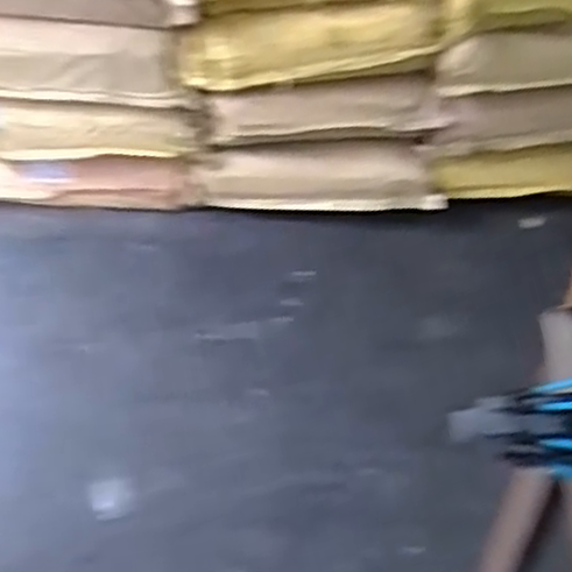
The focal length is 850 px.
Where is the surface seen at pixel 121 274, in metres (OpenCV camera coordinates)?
(-0.277, -0.020, 1.445)

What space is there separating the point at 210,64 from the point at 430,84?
13.85 inches

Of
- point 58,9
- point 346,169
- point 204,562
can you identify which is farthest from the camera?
point 346,169

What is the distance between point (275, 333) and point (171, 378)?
188mm

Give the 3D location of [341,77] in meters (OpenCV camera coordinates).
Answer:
(0.089, -0.332, 1.342)

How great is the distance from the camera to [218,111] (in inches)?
55.13

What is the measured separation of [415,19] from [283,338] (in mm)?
534

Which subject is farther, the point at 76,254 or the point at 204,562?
the point at 76,254

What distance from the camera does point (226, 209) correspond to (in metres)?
1.505

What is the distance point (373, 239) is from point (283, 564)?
0.605 metres

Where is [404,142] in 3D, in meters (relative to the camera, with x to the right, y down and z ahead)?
(0.199, -0.240, 1.411)

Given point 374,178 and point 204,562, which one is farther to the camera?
point 374,178

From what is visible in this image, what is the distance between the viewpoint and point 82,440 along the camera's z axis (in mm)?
1211

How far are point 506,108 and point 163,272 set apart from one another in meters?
0.621

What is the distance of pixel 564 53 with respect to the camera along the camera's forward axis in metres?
1.279

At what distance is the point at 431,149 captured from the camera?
1.414m

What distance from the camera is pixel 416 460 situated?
121.7 cm

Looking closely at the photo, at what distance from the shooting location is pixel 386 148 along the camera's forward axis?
1423 millimetres

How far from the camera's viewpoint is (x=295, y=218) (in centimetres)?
149.2

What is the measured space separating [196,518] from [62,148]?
0.660m

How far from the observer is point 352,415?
4.178ft

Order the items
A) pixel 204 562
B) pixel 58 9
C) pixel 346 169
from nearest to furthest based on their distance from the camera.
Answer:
pixel 204 562
pixel 58 9
pixel 346 169

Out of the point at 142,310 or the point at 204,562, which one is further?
the point at 142,310
